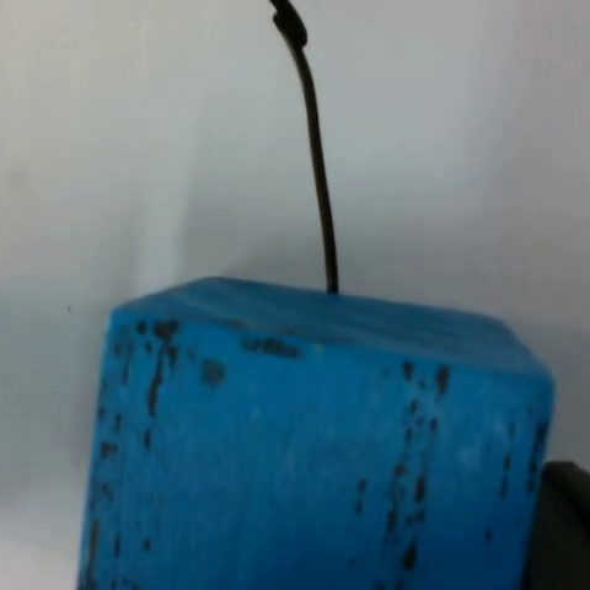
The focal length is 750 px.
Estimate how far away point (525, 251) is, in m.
0.12
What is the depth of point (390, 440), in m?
0.08
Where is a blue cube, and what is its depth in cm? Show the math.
Position in the image: (294, 439)
Opposite edges: (96, 428), (540, 474)
Size in pixels = √((540 − 96)² + (474 − 428)²) = 446 px
Physical size ≈ 5.0 cm
Depth = focal length × physical size ÷ size in pixels = 750 × 5.0 ÷ 446 = 8.4 cm
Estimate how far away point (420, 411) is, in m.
0.08
